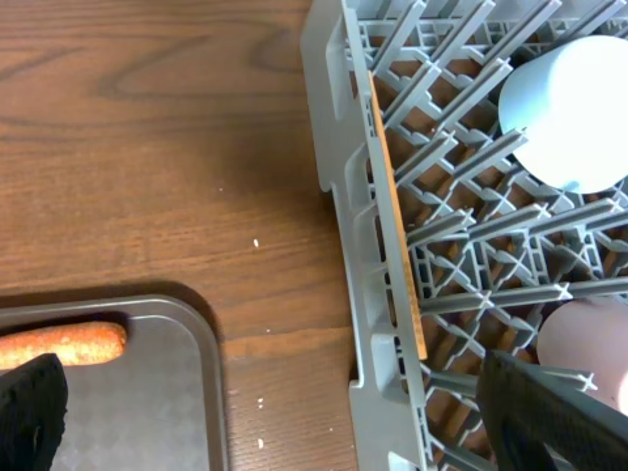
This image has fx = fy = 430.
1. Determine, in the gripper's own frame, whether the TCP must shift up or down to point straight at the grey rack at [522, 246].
Move the gripper down.
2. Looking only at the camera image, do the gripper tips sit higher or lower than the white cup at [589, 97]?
In the camera image, the gripper tips appear lower than the white cup at [589, 97].
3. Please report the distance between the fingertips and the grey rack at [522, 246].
My estimate: 33.2 cm.
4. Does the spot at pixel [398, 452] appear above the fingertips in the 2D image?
No.
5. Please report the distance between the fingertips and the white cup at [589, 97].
My estimate: 32.2 cm.
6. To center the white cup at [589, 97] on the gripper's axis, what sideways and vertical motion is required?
Move 22.2 cm right and 3.6 cm up.
